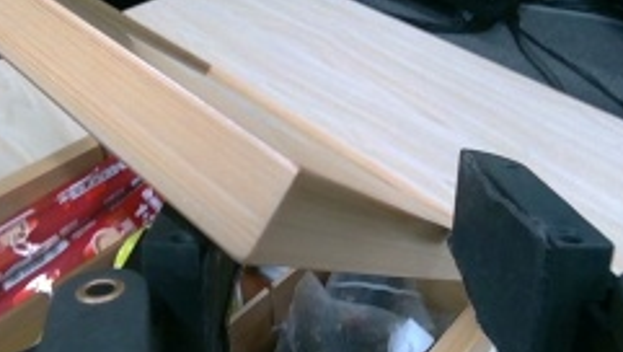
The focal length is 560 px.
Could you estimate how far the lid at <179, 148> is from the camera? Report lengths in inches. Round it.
3 inches.
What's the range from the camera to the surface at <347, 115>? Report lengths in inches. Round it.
18 inches.
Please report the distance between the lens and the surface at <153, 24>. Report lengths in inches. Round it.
22 inches.
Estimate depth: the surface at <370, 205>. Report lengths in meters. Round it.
0.08 meters.
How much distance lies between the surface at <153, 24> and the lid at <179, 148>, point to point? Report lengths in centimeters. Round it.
53 centimeters.
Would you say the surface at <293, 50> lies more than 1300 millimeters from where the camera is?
No.
